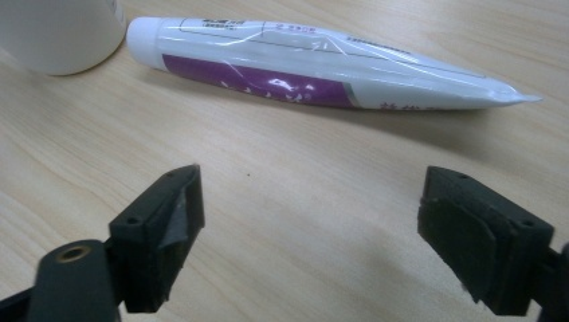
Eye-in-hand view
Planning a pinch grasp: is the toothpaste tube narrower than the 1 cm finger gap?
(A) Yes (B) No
B
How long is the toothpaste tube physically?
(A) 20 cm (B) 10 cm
A
